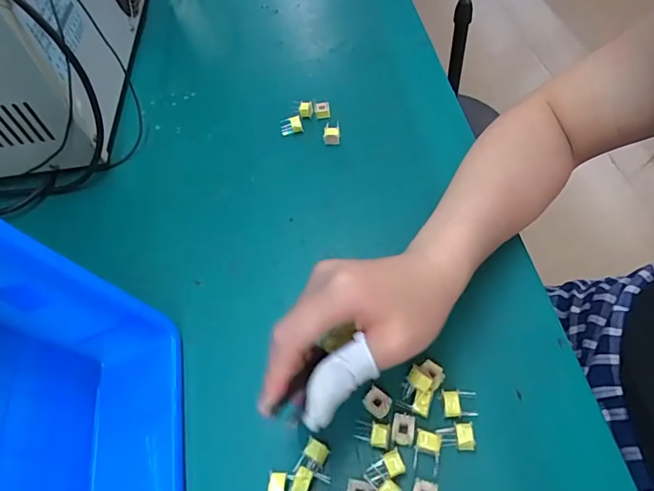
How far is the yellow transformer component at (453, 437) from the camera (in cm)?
29.3
